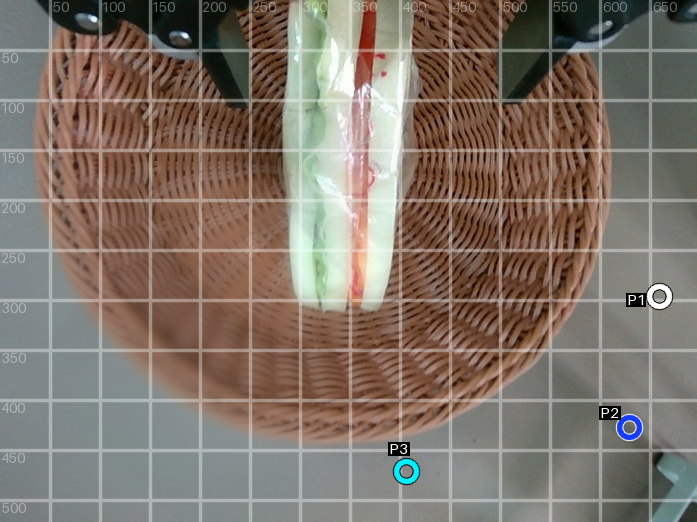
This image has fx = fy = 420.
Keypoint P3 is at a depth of 0.27 m.
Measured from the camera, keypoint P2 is 0.29 m away.
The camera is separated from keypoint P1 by 0.30 m.
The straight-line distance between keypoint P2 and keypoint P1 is 0.10 m.
